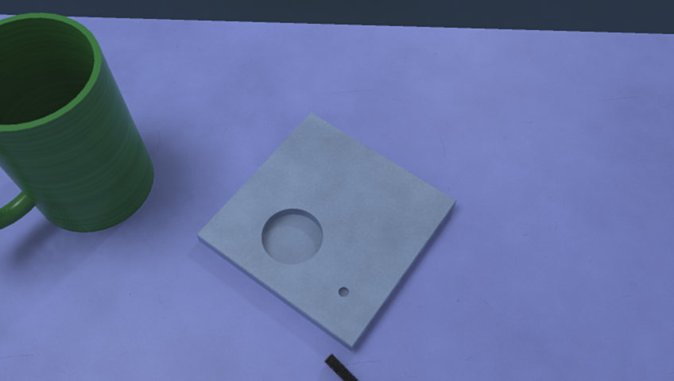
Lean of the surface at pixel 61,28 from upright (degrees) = 0°
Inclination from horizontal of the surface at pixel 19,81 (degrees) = 90°
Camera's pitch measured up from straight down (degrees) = 29°
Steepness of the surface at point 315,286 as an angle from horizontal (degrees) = 0°
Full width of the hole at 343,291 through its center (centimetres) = 0.5 cm
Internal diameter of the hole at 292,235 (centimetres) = 3.3 cm
